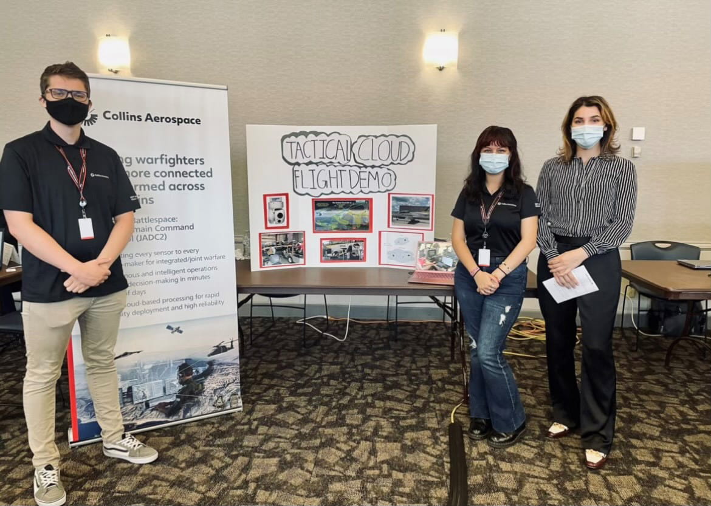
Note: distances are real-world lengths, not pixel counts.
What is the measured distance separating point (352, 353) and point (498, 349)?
160cm

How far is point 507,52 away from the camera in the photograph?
154 inches

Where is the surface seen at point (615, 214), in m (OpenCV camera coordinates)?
(1.18, -0.18, 2.05)

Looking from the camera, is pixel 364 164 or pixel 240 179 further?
pixel 240 179

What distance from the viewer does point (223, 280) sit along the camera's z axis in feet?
8.46

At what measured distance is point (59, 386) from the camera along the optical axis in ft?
9.57

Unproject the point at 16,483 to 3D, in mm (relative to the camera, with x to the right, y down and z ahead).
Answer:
(-1528, 1037, 2035)

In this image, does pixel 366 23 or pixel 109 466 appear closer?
pixel 109 466

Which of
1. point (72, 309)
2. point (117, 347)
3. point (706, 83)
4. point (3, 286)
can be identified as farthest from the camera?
point (706, 83)

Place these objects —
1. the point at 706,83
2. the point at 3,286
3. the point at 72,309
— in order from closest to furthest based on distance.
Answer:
the point at 72,309, the point at 3,286, the point at 706,83

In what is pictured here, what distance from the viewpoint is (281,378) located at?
3148 mm

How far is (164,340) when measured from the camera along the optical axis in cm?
247

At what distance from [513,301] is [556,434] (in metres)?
0.80

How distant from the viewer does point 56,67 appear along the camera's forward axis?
71.1 inches

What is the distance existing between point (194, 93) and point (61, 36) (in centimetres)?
271

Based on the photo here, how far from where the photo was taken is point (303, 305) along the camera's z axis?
4.44 metres

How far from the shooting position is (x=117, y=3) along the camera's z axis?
159 inches

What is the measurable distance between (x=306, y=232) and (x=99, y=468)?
1.82 meters

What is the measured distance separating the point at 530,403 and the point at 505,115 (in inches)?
97.5

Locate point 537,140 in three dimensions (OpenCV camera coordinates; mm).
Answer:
(1614, -1002, 4008)

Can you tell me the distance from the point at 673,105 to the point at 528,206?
2.74 meters

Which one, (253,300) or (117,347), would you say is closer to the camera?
(117,347)

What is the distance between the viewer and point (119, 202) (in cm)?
201
